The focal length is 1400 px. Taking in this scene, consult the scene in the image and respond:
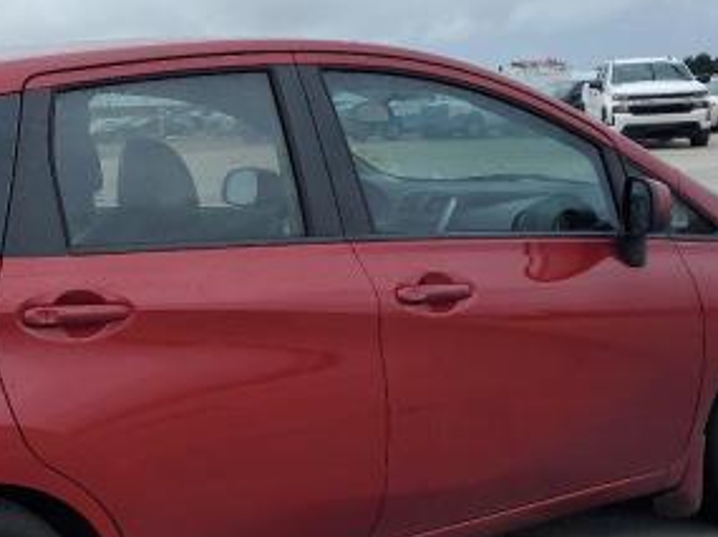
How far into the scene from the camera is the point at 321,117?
3590mm

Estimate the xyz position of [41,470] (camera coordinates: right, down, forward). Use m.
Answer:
(-0.67, 0.43, 2.91)

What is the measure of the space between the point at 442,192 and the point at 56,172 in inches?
46.5

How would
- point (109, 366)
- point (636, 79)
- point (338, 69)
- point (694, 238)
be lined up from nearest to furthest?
point (109, 366) < point (338, 69) < point (694, 238) < point (636, 79)

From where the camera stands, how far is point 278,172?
3.49 m

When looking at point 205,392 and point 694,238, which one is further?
point 694,238

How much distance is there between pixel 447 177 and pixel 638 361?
80cm

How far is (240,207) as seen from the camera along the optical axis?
3.41m

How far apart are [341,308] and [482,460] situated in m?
0.66

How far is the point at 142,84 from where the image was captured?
3340 millimetres

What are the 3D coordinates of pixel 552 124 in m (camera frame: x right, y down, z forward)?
(0.55, -0.41, 4.19)

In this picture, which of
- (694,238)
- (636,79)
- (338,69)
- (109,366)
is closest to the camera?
(109,366)

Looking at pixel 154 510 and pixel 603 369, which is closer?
pixel 154 510

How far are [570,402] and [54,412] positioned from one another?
1.62 meters

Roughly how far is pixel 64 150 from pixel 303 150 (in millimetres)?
664

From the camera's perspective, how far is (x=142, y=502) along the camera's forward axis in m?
3.10

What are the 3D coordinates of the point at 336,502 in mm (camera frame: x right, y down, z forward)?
(-55, 582, 3466)

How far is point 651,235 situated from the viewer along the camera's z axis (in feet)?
14.1

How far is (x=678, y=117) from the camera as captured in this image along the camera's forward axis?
31.3 meters

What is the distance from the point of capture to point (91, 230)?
3.10 meters

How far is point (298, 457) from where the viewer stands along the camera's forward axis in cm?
336

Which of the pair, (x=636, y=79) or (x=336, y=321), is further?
(x=636, y=79)

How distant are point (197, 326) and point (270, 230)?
14.7 inches
